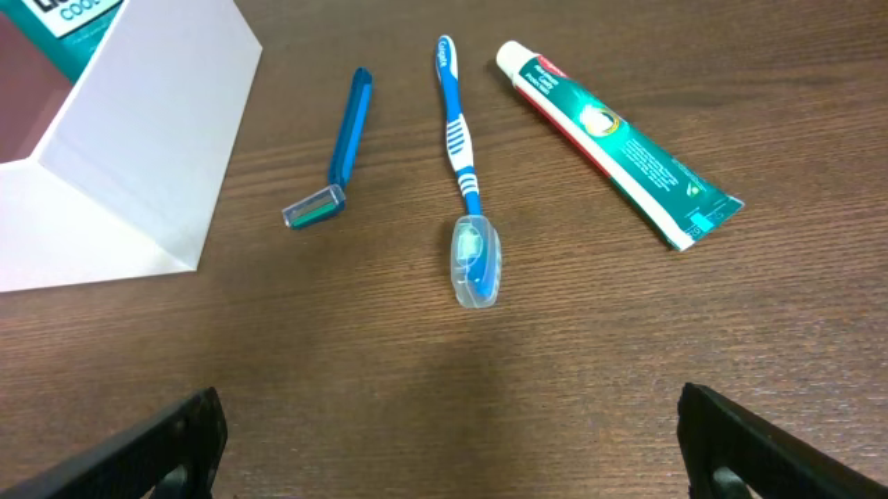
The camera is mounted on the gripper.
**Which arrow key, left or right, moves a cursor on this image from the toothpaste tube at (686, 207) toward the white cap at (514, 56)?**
left

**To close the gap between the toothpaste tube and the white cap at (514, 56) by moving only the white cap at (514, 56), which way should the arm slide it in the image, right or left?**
right

